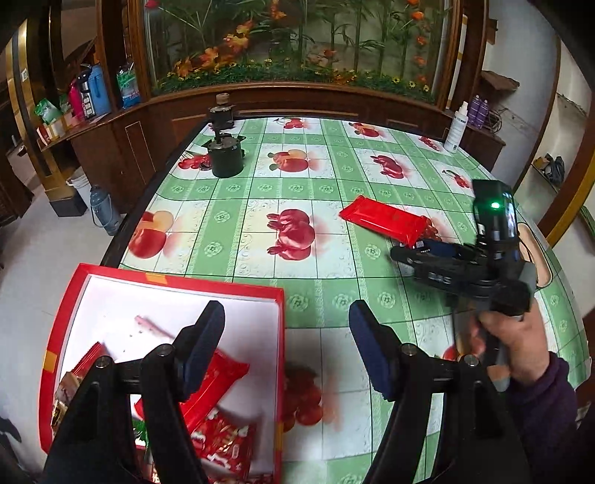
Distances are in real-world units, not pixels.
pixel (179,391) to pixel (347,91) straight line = 1339mm
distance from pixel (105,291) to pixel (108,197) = 1340mm
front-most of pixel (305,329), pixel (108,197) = Pixel (305,329)
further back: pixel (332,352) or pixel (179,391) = Pixel (332,352)
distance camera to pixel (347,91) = 1006mm
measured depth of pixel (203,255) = 272mm
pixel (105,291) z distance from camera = 211mm
